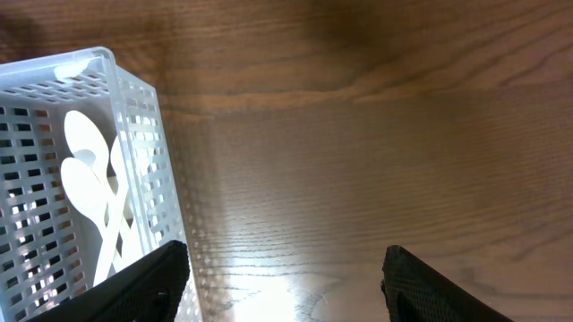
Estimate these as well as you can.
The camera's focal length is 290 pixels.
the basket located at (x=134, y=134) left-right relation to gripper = Left.
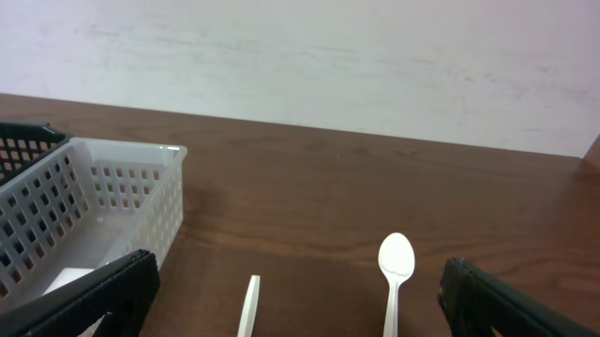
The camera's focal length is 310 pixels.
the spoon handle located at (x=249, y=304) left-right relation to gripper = Left.
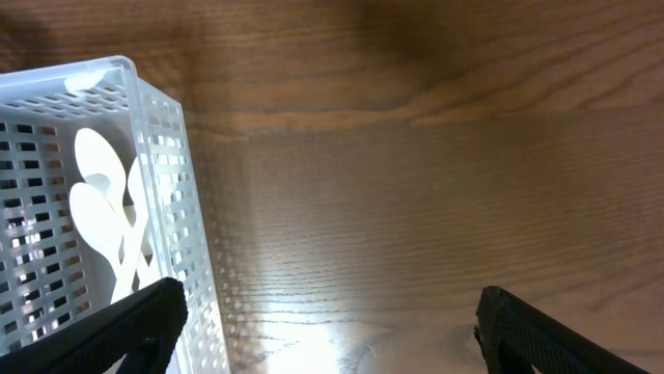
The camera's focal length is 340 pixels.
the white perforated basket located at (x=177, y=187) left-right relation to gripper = Left.
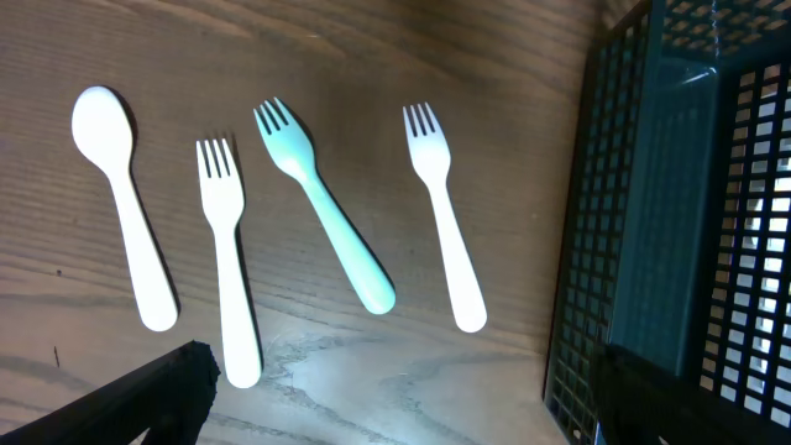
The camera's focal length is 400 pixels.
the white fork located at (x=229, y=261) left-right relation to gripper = Left.
